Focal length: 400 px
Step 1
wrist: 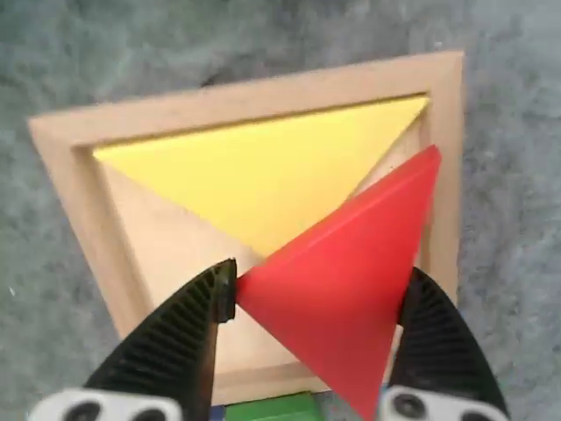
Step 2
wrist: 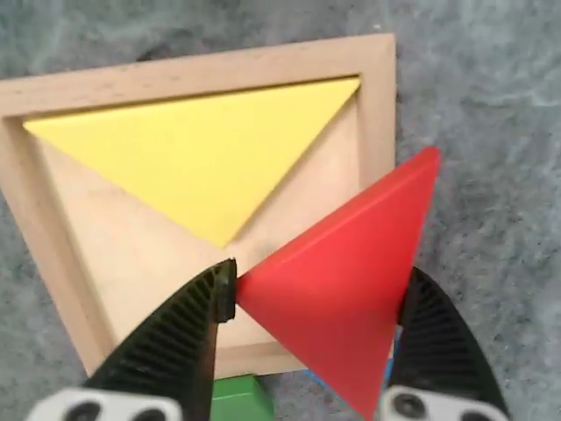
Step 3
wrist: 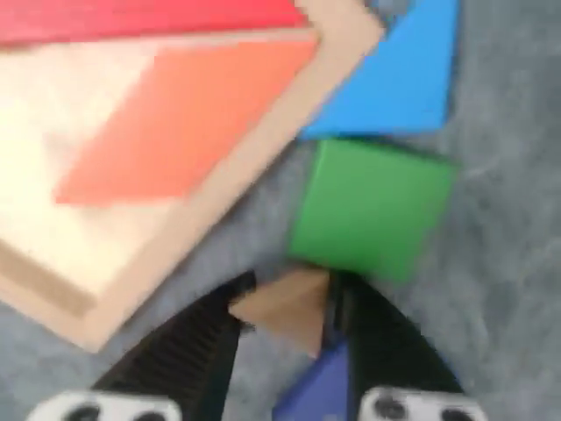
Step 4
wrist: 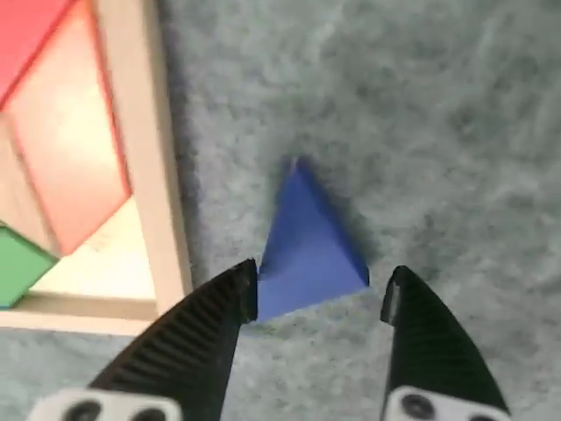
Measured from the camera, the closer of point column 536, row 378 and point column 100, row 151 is point column 100, row 151.
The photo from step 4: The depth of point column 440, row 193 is 11.3 centimetres.
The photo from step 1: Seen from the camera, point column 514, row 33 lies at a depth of 12.3 centimetres.
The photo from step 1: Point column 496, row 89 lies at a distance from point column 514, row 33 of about 1.7 centimetres.
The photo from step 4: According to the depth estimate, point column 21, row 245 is 12.4 centimetres from the camera.
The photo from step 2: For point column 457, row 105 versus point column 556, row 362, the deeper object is point column 556, row 362.
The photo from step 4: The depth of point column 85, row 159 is 10.6 centimetres.
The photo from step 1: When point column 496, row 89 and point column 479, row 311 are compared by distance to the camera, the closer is point column 496, row 89.
